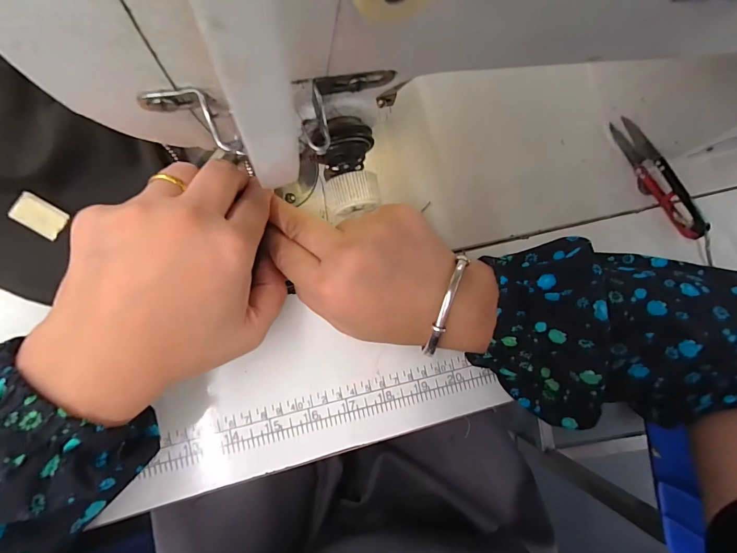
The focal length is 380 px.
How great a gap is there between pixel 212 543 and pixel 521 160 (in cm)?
40.1

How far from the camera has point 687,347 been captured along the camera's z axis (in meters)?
0.211

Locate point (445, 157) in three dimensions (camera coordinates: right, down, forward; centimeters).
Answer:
(5.7, -8.8, 28.2)

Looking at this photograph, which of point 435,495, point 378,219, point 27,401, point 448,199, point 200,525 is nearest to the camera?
point 27,401

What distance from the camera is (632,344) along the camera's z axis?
220 mm

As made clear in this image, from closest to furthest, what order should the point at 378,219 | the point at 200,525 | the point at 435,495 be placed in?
the point at 378,219, the point at 200,525, the point at 435,495

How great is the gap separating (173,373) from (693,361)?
281 mm

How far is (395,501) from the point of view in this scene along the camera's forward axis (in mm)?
411

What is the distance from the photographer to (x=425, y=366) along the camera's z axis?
0.873 ft

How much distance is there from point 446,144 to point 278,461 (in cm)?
25.0

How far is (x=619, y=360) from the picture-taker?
219mm

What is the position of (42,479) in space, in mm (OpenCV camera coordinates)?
(-130, 81, 151)

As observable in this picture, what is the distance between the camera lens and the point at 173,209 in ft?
0.578

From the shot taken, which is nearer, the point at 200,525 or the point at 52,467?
the point at 52,467

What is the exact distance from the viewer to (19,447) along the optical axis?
14.8cm

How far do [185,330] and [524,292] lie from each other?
179mm

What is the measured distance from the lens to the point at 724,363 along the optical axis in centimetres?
21.4

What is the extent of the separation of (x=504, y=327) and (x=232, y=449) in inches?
7.31

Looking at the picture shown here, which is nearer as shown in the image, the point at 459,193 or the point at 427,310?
the point at 427,310

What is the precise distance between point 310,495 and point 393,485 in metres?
0.091

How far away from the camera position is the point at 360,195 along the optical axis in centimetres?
13.6

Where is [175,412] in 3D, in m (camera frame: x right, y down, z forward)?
(-0.124, 0.087, 0.244)
